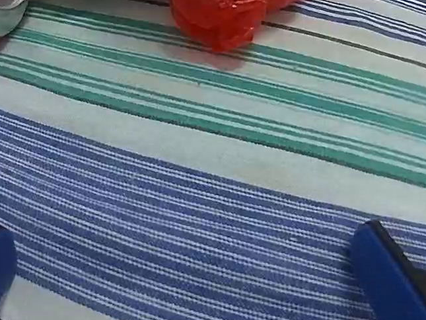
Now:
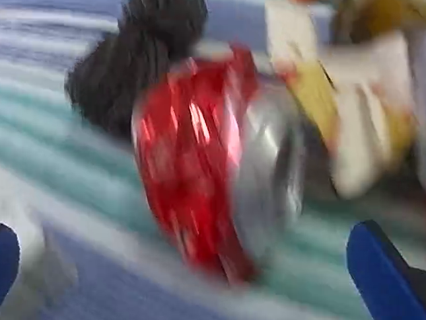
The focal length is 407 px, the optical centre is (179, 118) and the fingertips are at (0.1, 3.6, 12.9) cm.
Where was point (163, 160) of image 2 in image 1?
out of view
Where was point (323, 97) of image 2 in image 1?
out of view
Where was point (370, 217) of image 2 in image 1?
[108, 14]
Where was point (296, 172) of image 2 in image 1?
out of view
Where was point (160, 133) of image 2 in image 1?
out of view
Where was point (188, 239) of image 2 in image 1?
out of view
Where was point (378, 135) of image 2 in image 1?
out of view
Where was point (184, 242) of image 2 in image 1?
out of view
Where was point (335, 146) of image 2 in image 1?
out of view
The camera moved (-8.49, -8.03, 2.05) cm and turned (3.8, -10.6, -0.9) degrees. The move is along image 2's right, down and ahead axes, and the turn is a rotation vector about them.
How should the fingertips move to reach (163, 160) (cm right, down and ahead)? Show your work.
Match in image 1: out of view, so can't triangulate
Depth by eye ≈ 14.4 cm
Right of the camera = (x − centre x) × depth / focal length = (163 − 179) × 14.4 / 407 = -0.6 cm
Down from the camera = (y − centre y) × depth / focal length = (160 − 118) × 14.4 / 407 = 1.5 cm
From the fingertips = (right, down, depth) − fingertips = (-0.6, 1.5, 14.4) − (0.1, 3.6, 12.9) = (-0.7, -2.1, 1.5) cm
Would the fingertips close on that exact spot? no
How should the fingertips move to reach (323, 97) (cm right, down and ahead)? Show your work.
Match in image 1: out of view, so can't triangulate
Depth by eye ≈ 15.1 cm
Right of the camera ≈ 5.6 cm
Down from the camera ≈ -0.8 cm
From the fingertips = (right, down, depth) − fingertips = (5.6, -0.8, 15.1) − (0.1, 3.6, 12.9) = (5.5, -4.4, 2.2) cm
Would the fingertips close on that exact spot? no
